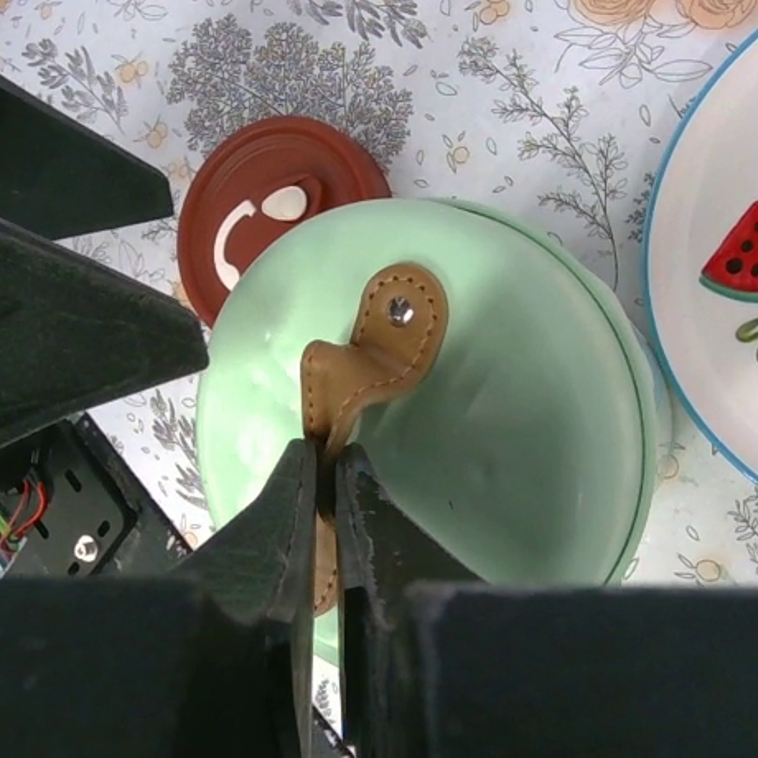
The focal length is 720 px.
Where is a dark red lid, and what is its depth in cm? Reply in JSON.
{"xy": [289, 168], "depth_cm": 34.0}
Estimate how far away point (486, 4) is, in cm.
31.4
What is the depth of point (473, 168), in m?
0.315
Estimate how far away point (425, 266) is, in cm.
14.2
